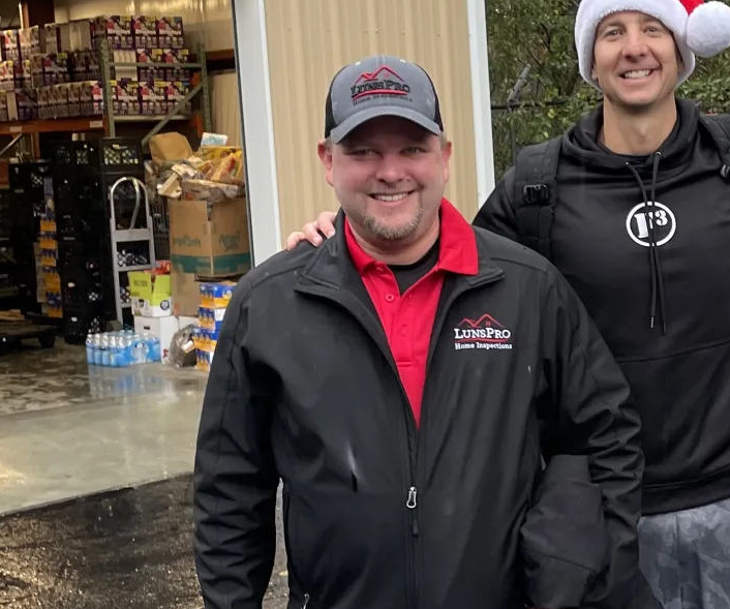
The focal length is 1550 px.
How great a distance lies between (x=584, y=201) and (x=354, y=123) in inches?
26.8

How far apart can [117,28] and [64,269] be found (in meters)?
2.27

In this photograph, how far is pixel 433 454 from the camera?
260 cm

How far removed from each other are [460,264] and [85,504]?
20.3 feet

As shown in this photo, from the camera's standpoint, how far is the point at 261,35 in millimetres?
11721

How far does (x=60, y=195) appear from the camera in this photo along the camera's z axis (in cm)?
1482

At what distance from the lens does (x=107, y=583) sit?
6.92 metres

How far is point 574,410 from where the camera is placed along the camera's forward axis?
2.76m

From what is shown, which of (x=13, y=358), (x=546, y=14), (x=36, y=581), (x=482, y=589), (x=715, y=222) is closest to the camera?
(x=482, y=589)

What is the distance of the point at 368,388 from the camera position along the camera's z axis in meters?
2.61

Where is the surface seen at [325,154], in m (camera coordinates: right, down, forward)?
(-0.07, -0.26, 2.75)

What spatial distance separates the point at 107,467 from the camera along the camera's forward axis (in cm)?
927

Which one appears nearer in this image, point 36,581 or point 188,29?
point 36,581

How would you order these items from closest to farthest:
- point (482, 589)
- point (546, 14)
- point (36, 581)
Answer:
1. point (482, 589)
2. point (36, 581)
3. point (546, 14)

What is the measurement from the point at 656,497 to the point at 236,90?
11722 mm

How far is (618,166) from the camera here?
3.11 m

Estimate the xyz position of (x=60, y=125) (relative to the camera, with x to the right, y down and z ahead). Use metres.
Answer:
(-2.88, -1.69, 15.05)

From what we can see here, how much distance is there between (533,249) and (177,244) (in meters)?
10.5

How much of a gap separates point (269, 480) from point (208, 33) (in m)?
12.5

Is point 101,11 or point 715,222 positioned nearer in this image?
point 715,222

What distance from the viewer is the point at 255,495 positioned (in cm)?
275

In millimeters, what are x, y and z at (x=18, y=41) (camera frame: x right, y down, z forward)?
(-3360, -2547, 15487)
